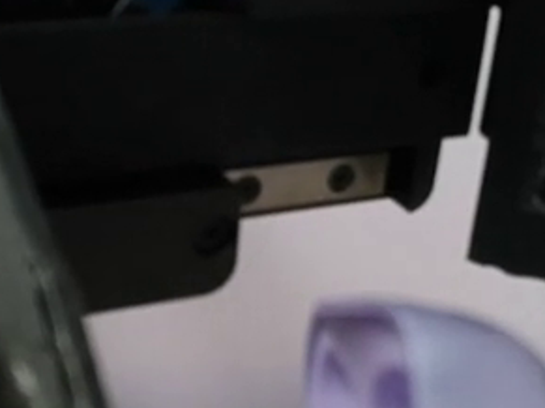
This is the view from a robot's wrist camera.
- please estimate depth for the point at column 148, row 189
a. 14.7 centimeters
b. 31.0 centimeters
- a
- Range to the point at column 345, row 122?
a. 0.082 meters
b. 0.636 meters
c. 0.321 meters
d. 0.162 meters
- d
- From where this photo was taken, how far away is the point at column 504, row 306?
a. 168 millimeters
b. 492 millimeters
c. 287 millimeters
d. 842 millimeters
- d
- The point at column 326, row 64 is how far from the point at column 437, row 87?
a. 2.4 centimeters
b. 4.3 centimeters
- a
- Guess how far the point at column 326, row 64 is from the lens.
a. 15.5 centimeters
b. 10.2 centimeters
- a
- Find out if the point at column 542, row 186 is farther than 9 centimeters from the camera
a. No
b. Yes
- b
